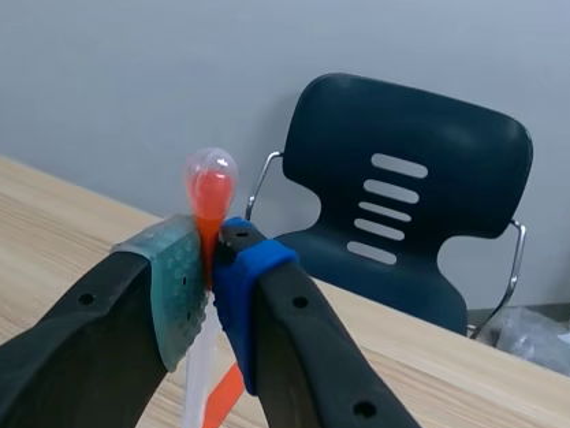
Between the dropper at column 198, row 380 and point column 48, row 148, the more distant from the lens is point column 48, row 148.
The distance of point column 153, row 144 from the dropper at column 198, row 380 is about 109.0 cm.
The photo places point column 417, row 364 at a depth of 46.9 cm.
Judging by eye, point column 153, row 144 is 118.3 cm from the camera.
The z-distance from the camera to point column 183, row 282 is 10.9 cm.
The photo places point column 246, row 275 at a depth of 9.8 cm.
